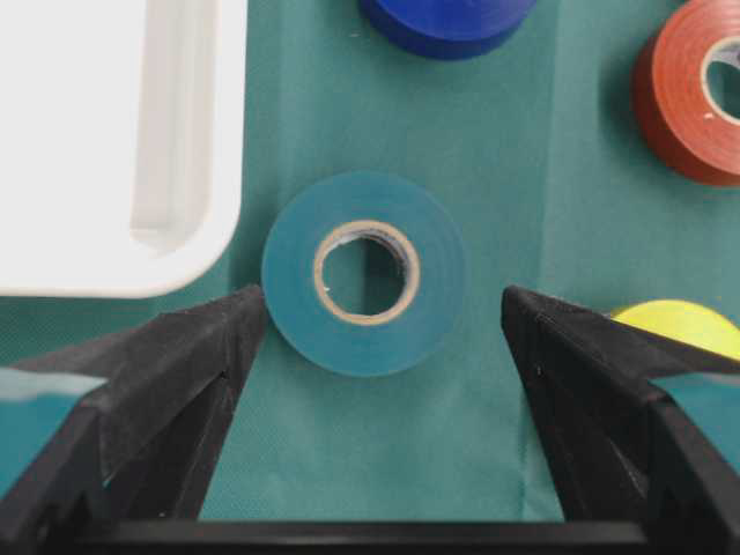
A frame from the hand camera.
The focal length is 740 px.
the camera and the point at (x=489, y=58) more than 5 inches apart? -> Yes.
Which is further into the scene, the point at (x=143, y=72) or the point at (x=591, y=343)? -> The point at (x=143, y=72).
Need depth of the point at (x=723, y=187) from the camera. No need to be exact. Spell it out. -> Twelve inches.
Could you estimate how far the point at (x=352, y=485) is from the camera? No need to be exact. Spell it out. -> Ten inches.
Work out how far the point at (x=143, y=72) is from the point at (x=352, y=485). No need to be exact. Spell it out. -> Seven inches.
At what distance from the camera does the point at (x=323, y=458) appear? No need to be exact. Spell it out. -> Ten inches.
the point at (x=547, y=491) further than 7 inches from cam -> Yes.
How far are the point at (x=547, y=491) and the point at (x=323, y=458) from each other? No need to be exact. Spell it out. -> Three inches.
